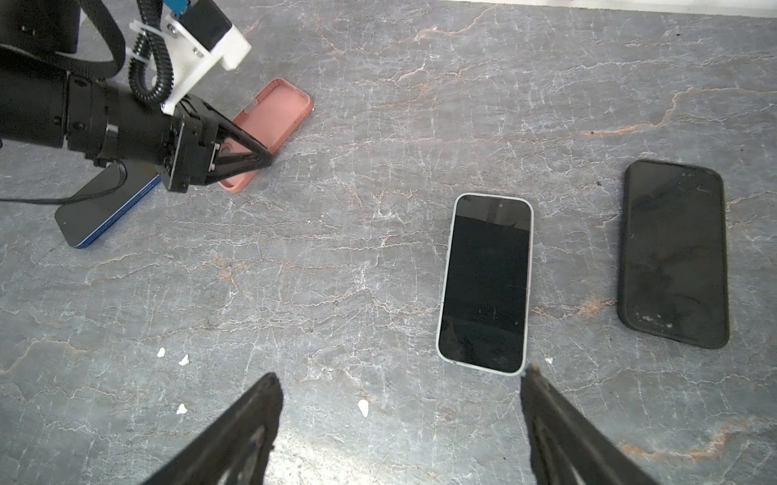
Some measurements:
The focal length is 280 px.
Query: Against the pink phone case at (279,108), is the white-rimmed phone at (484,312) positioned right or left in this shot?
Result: right
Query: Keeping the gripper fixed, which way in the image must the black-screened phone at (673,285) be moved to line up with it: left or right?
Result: left
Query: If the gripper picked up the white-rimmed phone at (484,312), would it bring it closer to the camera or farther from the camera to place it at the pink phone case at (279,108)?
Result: farther
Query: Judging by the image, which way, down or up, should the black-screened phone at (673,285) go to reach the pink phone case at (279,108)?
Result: up
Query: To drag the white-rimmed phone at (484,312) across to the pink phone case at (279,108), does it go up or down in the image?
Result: up
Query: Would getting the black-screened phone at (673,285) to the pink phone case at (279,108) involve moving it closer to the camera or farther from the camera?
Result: farther
